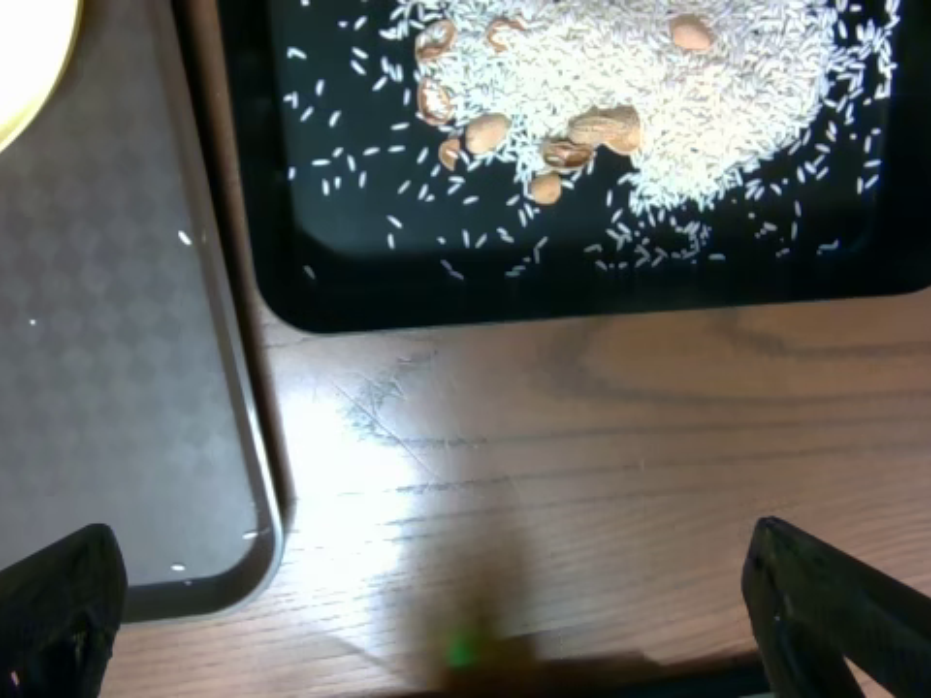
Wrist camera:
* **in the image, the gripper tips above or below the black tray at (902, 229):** Below
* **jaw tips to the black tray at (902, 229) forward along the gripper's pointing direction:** 7.5 inches
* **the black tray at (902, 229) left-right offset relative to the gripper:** Right 8.0 inches
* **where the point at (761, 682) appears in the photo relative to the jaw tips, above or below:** Below
